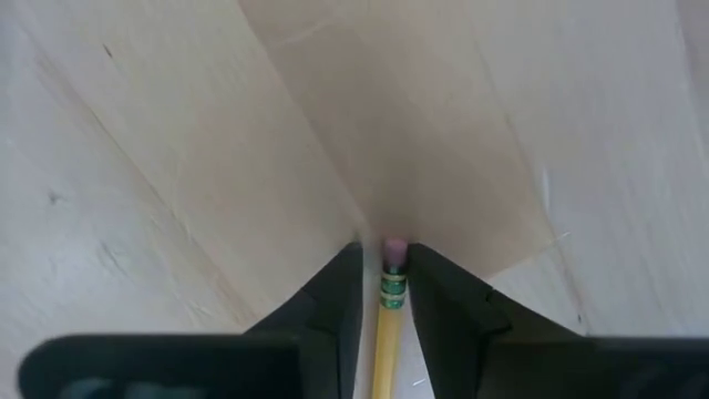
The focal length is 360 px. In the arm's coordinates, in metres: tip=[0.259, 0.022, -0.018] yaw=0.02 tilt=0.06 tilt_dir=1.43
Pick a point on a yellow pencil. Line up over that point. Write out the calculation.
Yellow pencil: pixel (387, 323)
Spot straight below the gripper: (388, 260)
Gap right in the image ≈ 0.000 m
Gap up in the image ≈ -0.020 m
Image right, in the arm's axes = (cos(yaw), sin(yaw)) = (cos(0.02), sin(0.02)) = (1.000, 0.020)
Image up, in the arm's axes = (-sin(yaw), cos(yaw)) = (-0.020, 1.000)
Move = gap right × image right + gap up × image up = 0.000 × (1.000, 0.020) + (-0.020) × (-0.020, 1.000) = (0.000, -0.020) m
Goal = tip + move = (0.259, 0.022) + (0.000, -0.020) = (0.259, 0.002) m
Length of the move = √(0.000² + (-0.020)²) = 0.02000 m
Lined up already (within 0.02 m)? 0.02000 ≥ 0.02, so no
